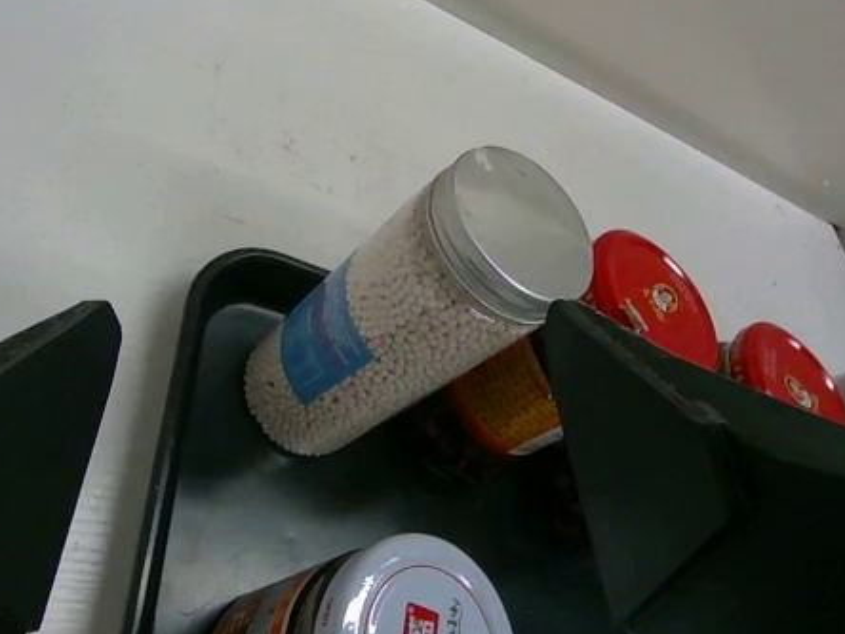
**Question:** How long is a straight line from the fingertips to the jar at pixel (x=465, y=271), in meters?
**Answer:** about 0.079 meters

